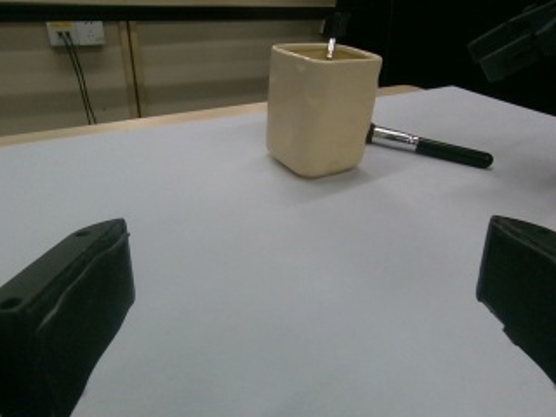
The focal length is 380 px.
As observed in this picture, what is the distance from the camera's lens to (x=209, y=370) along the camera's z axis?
0.605 ft

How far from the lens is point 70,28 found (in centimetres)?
120.8

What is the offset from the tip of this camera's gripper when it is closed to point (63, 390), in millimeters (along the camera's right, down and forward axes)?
(-44, 24, -49)

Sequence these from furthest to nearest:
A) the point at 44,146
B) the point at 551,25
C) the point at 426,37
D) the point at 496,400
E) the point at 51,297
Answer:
1. the point at 426,37
2. the point at 44,146
3. the point at 551,25
4. the point at 496,400
5. the point at 51,297

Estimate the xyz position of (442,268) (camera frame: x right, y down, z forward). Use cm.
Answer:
(11.4, 4.2, 26.4)

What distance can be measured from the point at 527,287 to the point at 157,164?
34.3cm

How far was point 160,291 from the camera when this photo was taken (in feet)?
0.747

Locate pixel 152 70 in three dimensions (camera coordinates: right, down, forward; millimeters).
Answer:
(-493, -539, 1453)

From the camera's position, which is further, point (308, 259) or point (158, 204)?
point (158, 204)

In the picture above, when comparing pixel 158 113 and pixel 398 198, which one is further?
pixel 158 113

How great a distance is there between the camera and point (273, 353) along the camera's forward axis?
19.5 centimetres

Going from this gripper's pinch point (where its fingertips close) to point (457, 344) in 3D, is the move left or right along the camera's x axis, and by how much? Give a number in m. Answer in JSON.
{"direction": "right", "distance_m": 0.092}

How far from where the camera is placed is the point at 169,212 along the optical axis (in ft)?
0.982

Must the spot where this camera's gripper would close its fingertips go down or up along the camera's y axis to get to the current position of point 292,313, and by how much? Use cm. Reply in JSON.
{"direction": "down", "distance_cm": 5.4}

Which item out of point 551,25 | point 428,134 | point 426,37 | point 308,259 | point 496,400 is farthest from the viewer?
point 426,37

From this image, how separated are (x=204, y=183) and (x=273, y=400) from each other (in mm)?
214

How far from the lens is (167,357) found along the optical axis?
19.0 centimetres

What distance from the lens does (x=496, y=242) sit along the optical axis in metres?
0.084

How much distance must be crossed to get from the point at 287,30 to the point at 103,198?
1603 millimetres

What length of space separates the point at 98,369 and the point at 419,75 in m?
1.465

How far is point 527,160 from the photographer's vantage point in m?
0.437

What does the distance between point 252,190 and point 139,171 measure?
11.2cm

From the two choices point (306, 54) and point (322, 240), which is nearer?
point (322, 240)

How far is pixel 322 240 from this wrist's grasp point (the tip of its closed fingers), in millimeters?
171

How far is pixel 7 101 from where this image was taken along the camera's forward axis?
1.211 metres

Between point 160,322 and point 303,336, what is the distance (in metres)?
0.079

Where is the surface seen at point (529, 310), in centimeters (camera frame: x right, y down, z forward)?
(5.0, 2.0, 7.7)
